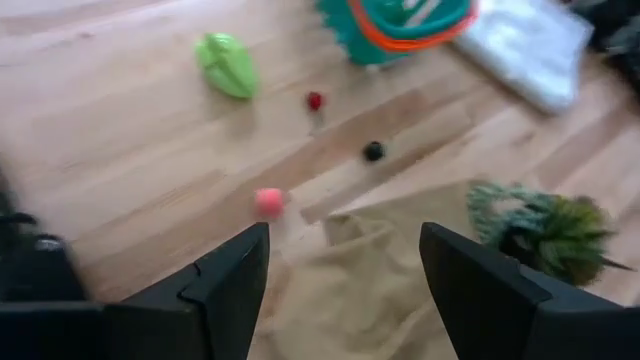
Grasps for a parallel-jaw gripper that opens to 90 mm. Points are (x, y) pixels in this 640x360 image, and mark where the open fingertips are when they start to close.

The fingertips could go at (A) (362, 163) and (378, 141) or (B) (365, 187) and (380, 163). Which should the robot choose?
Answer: A

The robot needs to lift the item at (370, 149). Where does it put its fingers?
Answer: [[356, 163], [383, 139]]

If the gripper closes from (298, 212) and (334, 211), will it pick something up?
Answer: No

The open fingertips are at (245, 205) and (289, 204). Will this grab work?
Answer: Yes

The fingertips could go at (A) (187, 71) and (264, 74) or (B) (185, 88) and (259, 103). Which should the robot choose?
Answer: A

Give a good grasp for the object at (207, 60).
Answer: [[201, 88], [255, 62]]

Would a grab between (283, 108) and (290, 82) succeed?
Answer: No

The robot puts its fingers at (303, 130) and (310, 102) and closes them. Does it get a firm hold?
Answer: No

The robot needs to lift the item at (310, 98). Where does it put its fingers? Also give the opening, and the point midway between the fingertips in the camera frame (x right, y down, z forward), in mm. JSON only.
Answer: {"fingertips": [[310, 117], [318, 90]], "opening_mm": 37, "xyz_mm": [-9, -94, 384]}

